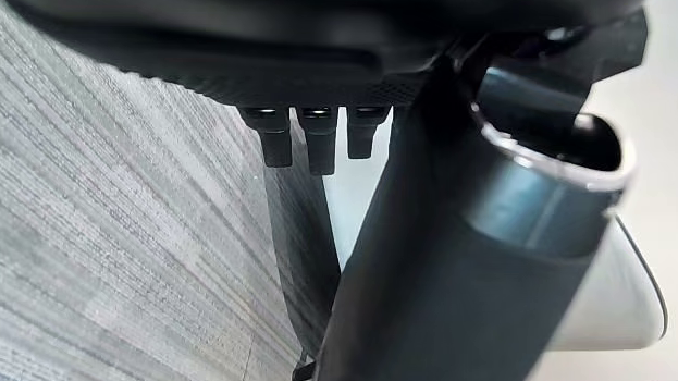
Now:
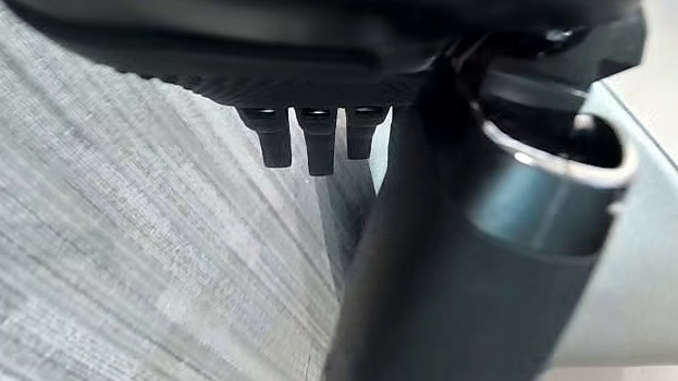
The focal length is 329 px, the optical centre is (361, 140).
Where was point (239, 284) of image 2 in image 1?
[176, 286]
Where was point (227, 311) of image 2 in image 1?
[162, 314]
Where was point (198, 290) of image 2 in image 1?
[130, 295]
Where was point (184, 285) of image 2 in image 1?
[115, 291]
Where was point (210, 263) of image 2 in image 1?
[144, 267]
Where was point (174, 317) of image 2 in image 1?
[103, 323]
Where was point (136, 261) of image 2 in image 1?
[61, 270]
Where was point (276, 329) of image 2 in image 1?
[216, 327]
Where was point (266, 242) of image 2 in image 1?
[207, 242]
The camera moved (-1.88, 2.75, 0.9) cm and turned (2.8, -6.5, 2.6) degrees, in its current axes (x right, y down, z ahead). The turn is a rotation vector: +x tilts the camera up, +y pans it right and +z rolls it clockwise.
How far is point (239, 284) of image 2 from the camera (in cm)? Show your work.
Match in image 1: (176, 286)
Lens distortion: small
With the camera's turn undone = (176, 286) rotated by (-2.8, 6.5, -2.6) degrees = (226, 304)
Shift in y = 304 - 284 = 20 px
Pixels from centre = 304 - 140 = 164 px
Depth = (focal length × move down - pixels from centre × move ahead) / shift = (329 × 2.75 - 164 × 0.9) / 20 = (904.75 - 147.6) / 20 = 757.15 / 20 = 37.9 cm
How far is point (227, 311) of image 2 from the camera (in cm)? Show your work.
Match in image 1: (162, 314)
Lens distortion: small
With the camera's turn undone = (162, 314) rotated by (-2.8, 6.5, -2.6) degrees = (213, 332)
Shift in y = 332 - 311 = 21 px
Pixels from centre = 332 - 140 = 192 px
Depth = (focal length × move down - pixels from centre × move ahead) / shift = (329 × 2.75 - 192 × 0.9) / 21 = (904.75 - 172.8) / 21 = 731.95 / 21 = 34.9 cm
